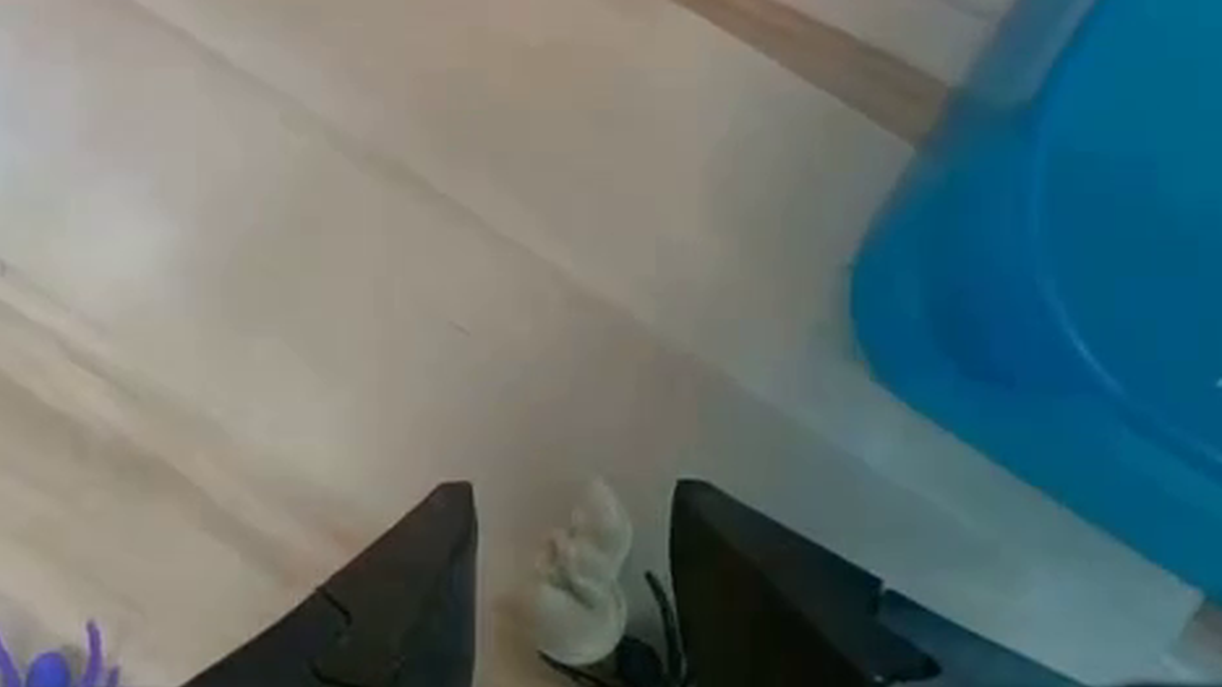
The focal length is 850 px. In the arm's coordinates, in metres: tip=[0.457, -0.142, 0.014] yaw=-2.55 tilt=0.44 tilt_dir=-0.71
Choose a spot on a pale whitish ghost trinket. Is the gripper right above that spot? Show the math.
Pale whitish ghost trinket: pixel (578, 586)
Spot straight below the gripper: (590, 501)
Gap right in the picture ~ -0.001 m
Gap up in the picture ~ -0.012 m
Picture right, in the arm's axes = (cos(yaw), sin(yaw)) = (cos(-2.55), sin(-2.55)) = (-0.830, -0.558)
Picture up, in the arm's axes = (-sin(yaw), cos(yaw)) = (0.558, -0.830)
Move = gap right * picture right + gap up * picture up = -0.001 * (-0.830, -0.558) + (-0.012) * (0.558, -0.830) = (-0.006, 0.011) m
Target = tip + move = (0.457, -0.142) + (-0.006, 0.011) = (0.451, -0.131) m
Distance to move = sqrt((-0.006)**2 + 0.011**2) = 0.013 m
Lined up (within 0.02 m)? 0.013 < 0.02, so yes
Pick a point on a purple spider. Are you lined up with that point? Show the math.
Purple spider: pixel (40, 670)
Spot straight below the gripper: (590, 501)
Gap right in the picture ~ -0.086 m
Gap up in the picture ~ -0.027 m
Picture right, in the arm's axes = (cos(yaw), sin(yaw)) = (cos(-2.55), sin(-2.55)) = (-0.830, -0.558)
Picture up, in the arm's axes = (-sin(yaw), cos(yaw)) = (0.558, -0.830)
Move = gap right * picture right + gap up * picture up = -0.086 * (-0.830, -0.558) + (-0.027) * (0.558, -0.830) = (0.056, 0.070) m
Target = tip + move = (0.457, -0.142) + (0.056, 0.070) = (0.513, -0.072) m
Distance to move = sqrt(0.056**2 + 0.070**2) = 0.090 m
Lined up (within 0.02 m)? 0.090 >= 0.02, so no
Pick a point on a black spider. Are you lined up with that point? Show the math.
Black spider: pixel (638, 683)
Spot straight below the gripper: (590, 501)
Gap right in the picture ~ 0.007 m
Gap up in the picture ~ -0.027 m
Picture right, in the arm's axes = (cos(yaw), sin(yaw)) = (cos(-2.55), sin(-2.55)) = (-0.830, -0.558)
Picture up, in the arm's axes = (-sin(yaw), cos(yaw)) = (0.558, -0.830)
Move = gap right * picture right + gap up * picture up = 0.007 * (-0.830, -0.558) + (-0.027) * (0.558, -0.830) = (-0.021, 0.019) m
Target = tip + move = (0.457, -0.142) + (-0.021, 0.019) = (0.436, -0.123) m
Distance to move = sqrt((-0.021)**2 + 0.019**2) = 0.028 m
Lined up (within 0.02 m)? 0.028 >= 0.02, so no
